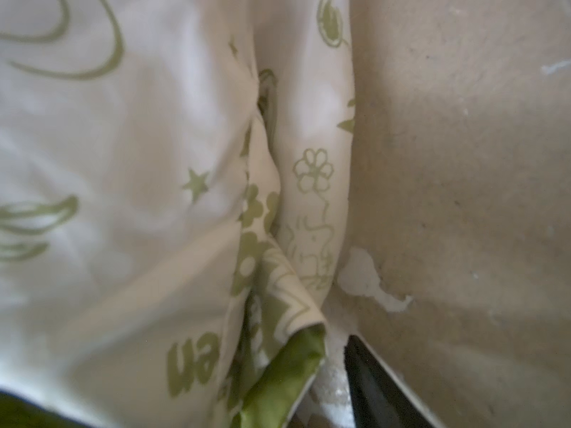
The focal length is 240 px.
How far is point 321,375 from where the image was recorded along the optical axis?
0.384ft

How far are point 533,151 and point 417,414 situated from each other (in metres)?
0.08

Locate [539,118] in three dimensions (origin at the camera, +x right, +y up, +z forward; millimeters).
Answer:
(79, 28, 79)

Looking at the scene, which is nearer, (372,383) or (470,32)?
(372,383)

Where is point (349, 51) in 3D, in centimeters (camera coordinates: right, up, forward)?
(2.3, 5.6, 9.1)

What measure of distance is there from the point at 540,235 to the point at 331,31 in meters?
0.09

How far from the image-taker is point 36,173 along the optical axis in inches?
1.68

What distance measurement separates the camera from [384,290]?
10.4 centimetres

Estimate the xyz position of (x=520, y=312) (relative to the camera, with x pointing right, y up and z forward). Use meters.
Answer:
(0.073, -0.029, 0.079)

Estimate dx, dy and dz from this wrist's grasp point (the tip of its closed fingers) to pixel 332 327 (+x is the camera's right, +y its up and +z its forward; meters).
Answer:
(0.027, 0.000, 0.021)

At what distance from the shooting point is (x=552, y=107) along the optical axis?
78 mm

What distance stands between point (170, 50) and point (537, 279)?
120 millimetres

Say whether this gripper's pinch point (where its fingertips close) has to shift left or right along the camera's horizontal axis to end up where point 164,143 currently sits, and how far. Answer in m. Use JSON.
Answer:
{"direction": "left", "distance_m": 0.024}

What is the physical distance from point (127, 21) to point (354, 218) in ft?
0.33

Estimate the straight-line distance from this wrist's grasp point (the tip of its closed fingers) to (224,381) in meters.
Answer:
0.03

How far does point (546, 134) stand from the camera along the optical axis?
7.8 cm

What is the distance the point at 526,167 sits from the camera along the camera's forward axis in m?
0.08

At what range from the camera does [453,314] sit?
3.52 inches

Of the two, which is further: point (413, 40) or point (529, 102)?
point (413, 40)

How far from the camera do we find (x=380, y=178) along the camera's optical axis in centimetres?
10.7

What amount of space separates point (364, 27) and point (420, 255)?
3.89 inches

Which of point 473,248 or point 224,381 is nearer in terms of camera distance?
point 224,381

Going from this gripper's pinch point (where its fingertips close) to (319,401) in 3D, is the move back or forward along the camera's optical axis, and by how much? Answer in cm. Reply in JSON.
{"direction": "forward", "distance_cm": 2.3}

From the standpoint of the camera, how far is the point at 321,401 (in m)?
0.12

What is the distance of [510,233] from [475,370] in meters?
0.04
